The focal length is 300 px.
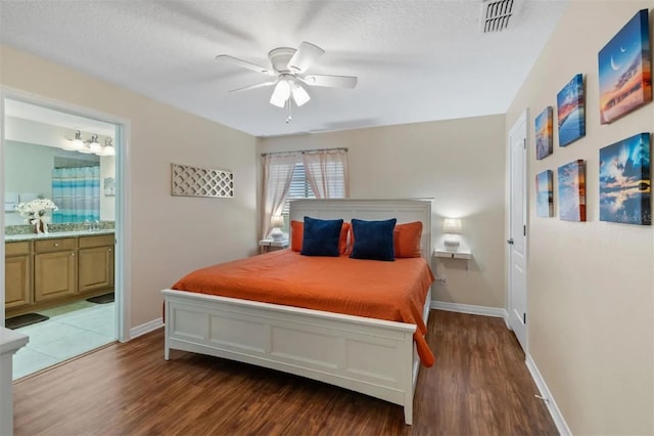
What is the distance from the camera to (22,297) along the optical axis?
355 cm

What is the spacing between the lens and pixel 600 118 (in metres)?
1.33

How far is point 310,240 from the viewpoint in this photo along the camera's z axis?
3582mm

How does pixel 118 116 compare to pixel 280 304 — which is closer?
pixel 280 304

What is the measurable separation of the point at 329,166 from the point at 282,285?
8.58 feet

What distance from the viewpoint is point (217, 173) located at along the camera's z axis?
4098 millimetres

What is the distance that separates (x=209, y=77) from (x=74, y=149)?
3194 millimetres

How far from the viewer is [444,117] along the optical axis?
148 inches

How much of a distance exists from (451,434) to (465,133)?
10.7ft

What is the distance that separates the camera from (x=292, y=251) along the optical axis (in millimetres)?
3885

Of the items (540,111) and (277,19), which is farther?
(540,111)

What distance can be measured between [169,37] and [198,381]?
2472mm

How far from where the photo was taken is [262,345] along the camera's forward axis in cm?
225

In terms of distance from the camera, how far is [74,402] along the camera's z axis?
6.57ft

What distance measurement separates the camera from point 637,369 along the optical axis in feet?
3.56

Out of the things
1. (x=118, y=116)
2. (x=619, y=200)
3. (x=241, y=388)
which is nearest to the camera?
(x=619, y=200)

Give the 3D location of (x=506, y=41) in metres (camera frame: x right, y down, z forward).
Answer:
(1.24, -1.22, 2.07)

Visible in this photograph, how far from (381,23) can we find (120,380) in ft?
10.2

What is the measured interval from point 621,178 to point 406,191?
294cm

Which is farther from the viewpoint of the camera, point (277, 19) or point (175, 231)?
point (175, 231)

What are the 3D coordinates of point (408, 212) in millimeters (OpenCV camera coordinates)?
(1057, -73, 3908)

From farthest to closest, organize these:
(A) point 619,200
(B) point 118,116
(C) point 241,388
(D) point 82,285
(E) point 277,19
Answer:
(D) point 82,285 > (B) point 118,116 > (C) point 241,388 > (E) point 277,19 > (A) point 619,200

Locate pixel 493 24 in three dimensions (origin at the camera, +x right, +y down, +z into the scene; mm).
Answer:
(1030, -1201, 1863)
